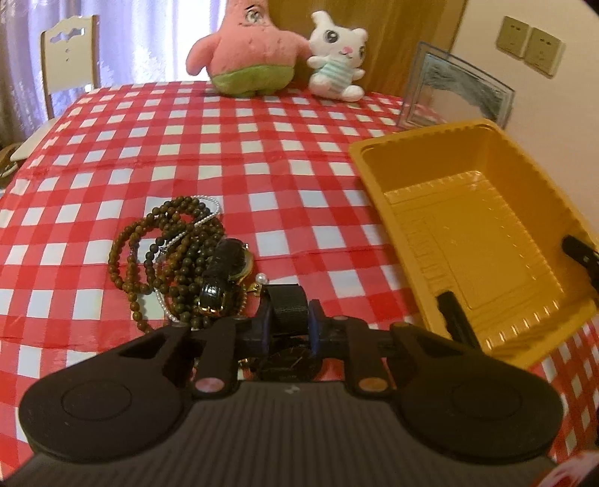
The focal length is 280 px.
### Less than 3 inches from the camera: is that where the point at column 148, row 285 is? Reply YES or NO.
NO.

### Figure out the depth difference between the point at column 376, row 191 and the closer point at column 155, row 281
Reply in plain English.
The point at column 376, row 191 sits 2.1 inches further back.

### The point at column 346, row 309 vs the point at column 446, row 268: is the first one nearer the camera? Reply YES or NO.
YES.

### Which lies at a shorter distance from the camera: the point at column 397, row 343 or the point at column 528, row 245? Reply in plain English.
the point at column 397, row 343

